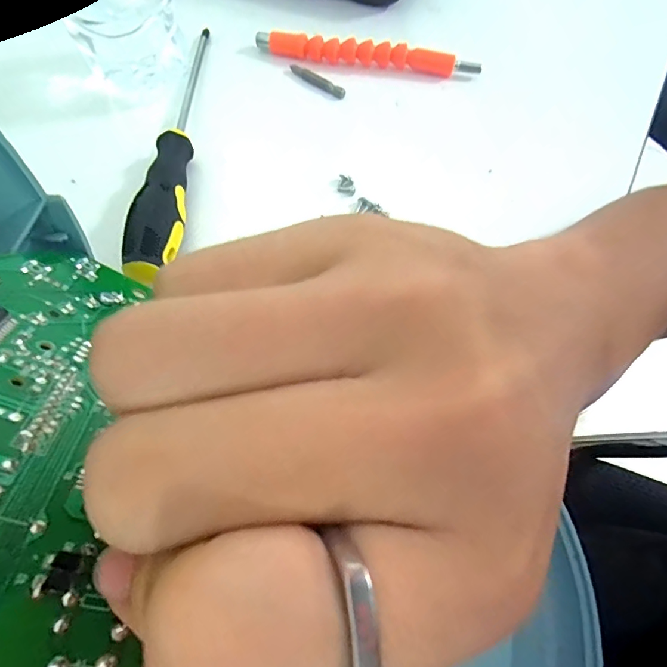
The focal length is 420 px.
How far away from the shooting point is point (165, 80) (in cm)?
31.0

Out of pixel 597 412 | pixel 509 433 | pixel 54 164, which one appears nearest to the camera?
pixel 509 433

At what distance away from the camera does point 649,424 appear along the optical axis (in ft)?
3.524

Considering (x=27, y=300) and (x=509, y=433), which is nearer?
(x=509, y=433)

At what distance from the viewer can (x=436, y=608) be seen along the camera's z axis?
5.5 cm

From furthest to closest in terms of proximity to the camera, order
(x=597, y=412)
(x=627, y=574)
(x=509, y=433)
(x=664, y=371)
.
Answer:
(x=597, y=412), (x=664, y=371), (x=627, y=574), (x=509, y=433)

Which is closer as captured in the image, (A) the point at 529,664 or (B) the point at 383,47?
(A) the point at 529,664

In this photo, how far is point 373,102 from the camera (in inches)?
12.21

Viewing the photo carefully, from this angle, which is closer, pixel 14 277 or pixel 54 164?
pixel 14 277

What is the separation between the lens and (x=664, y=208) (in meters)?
0.239

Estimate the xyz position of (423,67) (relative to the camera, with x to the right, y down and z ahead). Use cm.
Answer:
(6.8, -20.1, 31.8)

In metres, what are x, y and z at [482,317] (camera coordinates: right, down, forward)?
(0.027, -0.003, 0.077)

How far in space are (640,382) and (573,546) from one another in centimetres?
112.0

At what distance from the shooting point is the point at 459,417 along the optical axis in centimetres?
6.0

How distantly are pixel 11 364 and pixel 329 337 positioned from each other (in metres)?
0.091

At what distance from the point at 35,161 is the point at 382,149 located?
237mm

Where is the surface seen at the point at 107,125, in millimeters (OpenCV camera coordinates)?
(-159, -147, 297)

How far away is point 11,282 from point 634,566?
51.2cm

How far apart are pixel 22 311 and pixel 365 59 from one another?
0.992ft

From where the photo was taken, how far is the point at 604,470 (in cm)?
50.4

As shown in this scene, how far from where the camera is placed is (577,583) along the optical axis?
0.592 feet

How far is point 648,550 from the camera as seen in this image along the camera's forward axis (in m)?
0.406

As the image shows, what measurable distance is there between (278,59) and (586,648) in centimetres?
39.6
